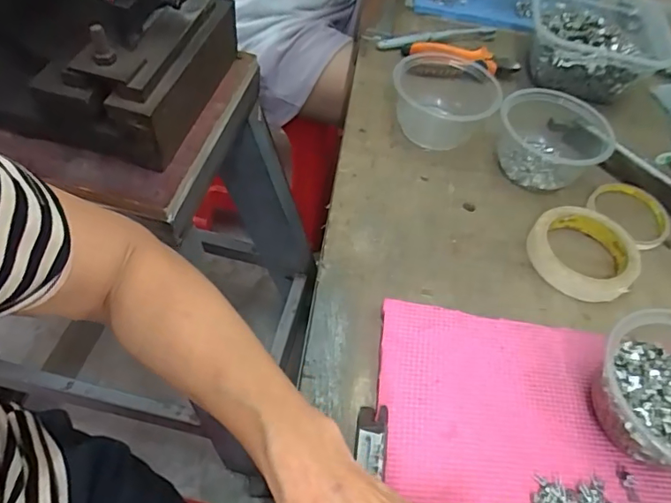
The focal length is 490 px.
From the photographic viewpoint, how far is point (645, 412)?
0.34 meters

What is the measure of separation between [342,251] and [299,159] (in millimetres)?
1268

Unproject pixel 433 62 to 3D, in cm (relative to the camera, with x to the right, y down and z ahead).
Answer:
(12.0, -23.2, 60.5)

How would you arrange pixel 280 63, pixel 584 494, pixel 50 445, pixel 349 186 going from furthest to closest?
pixel 280 63, pixel 349 186, pixel 50 445, pixel 584 494

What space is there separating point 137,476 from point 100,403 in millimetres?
454

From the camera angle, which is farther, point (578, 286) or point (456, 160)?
point (456, 160)

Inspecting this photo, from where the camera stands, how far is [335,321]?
1.345ft

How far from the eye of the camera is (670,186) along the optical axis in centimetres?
52.0

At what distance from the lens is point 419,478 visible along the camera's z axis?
333 millimetres

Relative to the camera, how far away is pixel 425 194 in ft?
1.68

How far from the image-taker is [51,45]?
505mm

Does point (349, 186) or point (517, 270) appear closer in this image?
point (517, 270)

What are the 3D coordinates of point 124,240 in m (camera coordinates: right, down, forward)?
(-0.140, -0.007, 0.330)

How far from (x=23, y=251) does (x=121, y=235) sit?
0.240 ft

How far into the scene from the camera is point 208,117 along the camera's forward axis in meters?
0.59

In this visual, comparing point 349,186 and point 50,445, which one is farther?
point 349,186

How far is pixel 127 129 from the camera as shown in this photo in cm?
49.3

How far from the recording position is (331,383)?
1.232 ft

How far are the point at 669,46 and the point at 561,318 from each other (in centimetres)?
49.9

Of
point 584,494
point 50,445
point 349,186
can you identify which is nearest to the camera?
point 584,494

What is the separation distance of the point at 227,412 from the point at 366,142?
34.6 cm

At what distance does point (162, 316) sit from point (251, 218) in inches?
25.71

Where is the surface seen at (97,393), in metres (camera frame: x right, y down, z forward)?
(-0.417, 0.248, 0.871)
